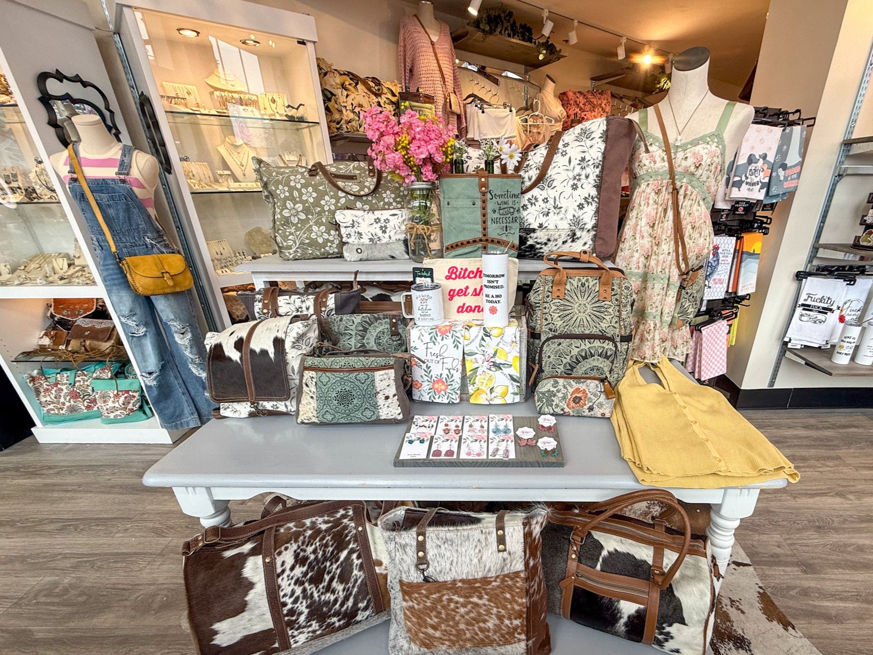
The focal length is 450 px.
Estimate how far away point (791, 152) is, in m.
1.838
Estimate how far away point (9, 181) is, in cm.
209.6
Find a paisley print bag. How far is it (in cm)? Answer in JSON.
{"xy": [579, 334], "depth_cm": 116.0}
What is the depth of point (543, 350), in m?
1.185
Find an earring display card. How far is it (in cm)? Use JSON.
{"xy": [483, 442], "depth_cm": 104.8}
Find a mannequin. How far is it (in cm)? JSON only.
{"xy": [689, 101], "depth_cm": 152.3}
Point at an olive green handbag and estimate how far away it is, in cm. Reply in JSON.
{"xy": [352, 389], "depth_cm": 110.8}
